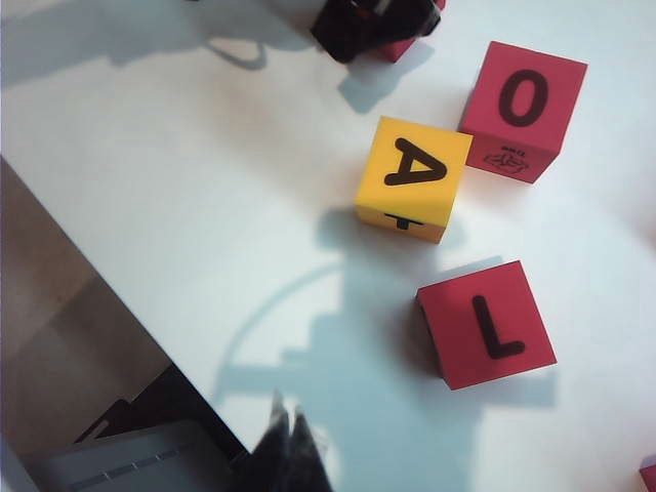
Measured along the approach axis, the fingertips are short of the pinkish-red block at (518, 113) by 17.8 cm.
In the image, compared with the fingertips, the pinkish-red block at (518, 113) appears higher.
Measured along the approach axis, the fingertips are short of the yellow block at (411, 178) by 16.2 cm.
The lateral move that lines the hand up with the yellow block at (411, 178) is 4.6 cm right.
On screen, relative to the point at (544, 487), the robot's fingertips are higher.
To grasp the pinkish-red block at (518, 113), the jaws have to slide right.
